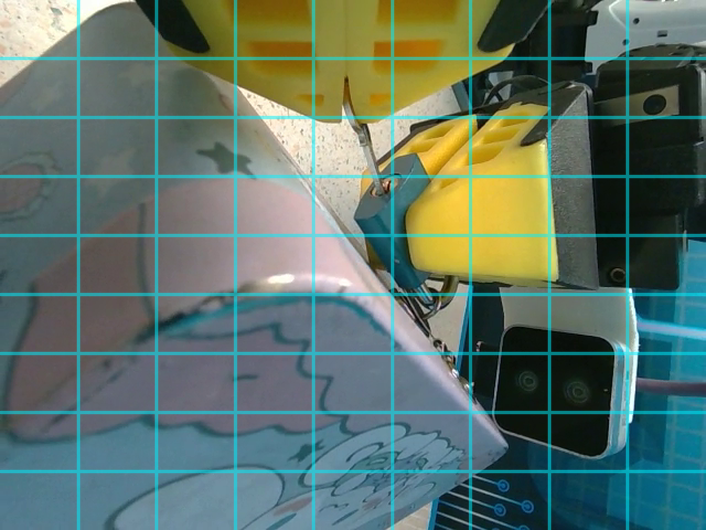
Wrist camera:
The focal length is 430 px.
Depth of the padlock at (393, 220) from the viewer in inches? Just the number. 3.9
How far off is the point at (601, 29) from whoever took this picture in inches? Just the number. 16.7
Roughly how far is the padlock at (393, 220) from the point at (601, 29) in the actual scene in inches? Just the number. 18.1
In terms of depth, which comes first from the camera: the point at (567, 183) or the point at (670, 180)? point at (567, 183)
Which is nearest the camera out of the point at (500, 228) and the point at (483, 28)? point at (483, 28)
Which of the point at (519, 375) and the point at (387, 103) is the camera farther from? point at (519, 375)
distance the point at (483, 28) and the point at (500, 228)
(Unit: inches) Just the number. 2.0
